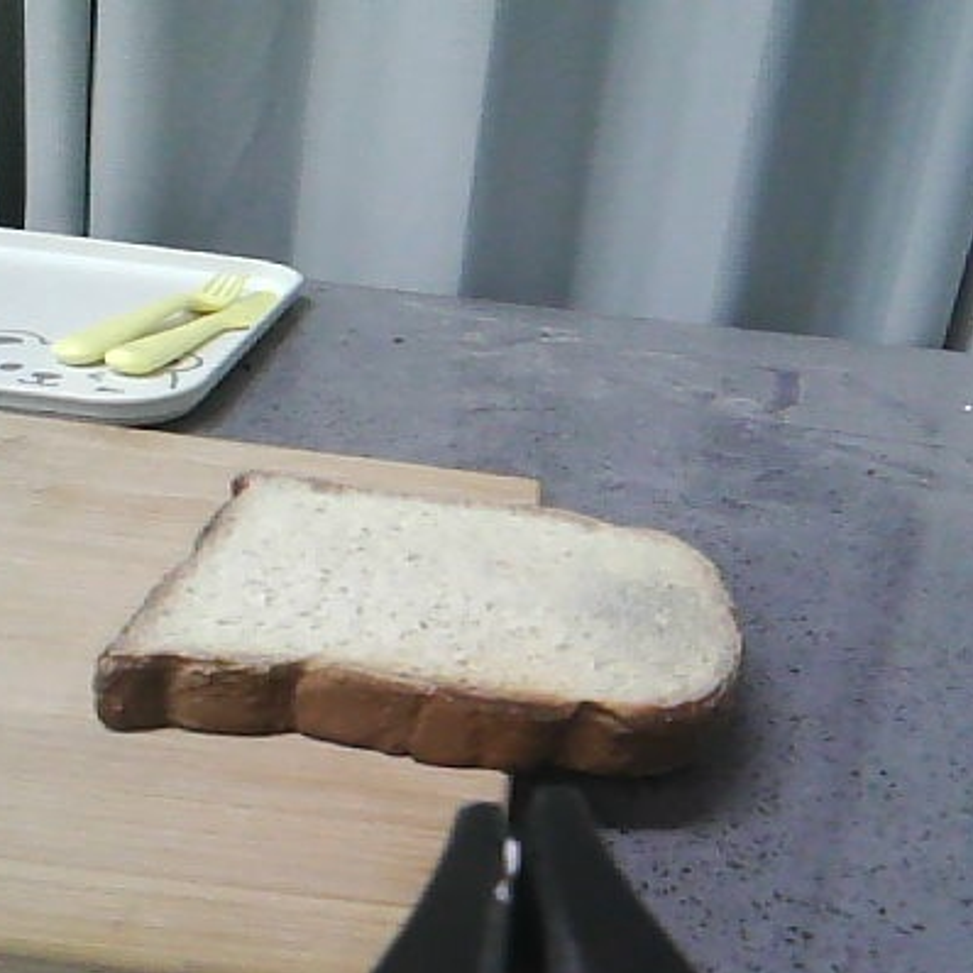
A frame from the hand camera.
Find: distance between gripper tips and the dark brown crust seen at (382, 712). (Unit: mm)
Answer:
About 141mm from the dark brown crust seen at (382, 712).
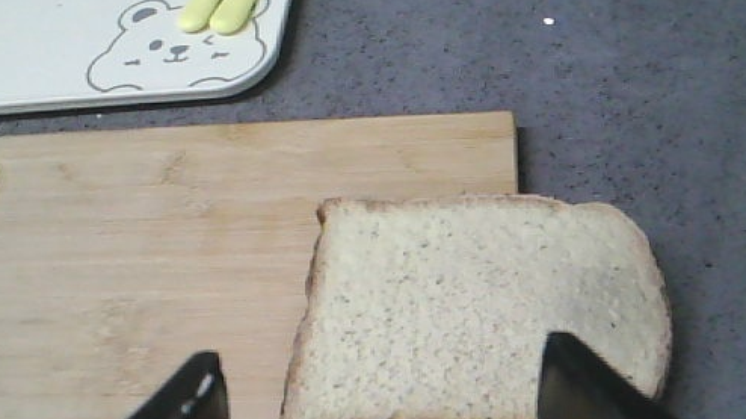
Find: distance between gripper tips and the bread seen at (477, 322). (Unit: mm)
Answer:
About 167mm from the bread seen at (477, 322).
